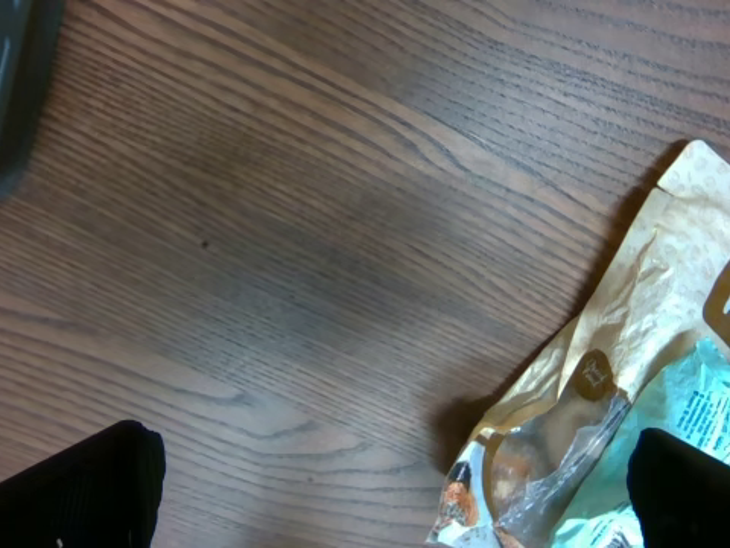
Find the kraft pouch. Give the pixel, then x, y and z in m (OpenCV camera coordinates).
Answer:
(663, 305), at (0.126, 0.013, 0.200)

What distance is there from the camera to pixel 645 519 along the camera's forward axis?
0.288 ft

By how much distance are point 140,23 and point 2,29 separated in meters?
0.051

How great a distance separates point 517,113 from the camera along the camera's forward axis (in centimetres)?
21.5

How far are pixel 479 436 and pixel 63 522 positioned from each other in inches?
7.45

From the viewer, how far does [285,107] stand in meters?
0.218

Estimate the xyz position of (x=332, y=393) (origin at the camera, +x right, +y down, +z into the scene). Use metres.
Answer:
(-0.017, 0.062, 0.256)

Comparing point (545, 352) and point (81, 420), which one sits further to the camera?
point (81, 420)

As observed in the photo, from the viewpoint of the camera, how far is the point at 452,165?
0.728 feet

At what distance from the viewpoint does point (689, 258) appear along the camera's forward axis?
0.202 meters

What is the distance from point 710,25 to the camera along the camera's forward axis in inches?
7.95

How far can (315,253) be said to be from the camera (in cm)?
23.6

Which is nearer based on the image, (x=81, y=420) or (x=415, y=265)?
(x=415, y=265)

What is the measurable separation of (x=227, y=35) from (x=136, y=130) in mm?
58

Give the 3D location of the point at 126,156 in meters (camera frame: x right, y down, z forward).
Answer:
(-0.107, -0.053, 0.227)

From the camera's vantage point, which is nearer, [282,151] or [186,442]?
[282,151]

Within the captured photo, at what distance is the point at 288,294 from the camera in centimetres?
24.2

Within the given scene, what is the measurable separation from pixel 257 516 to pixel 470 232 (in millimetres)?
197
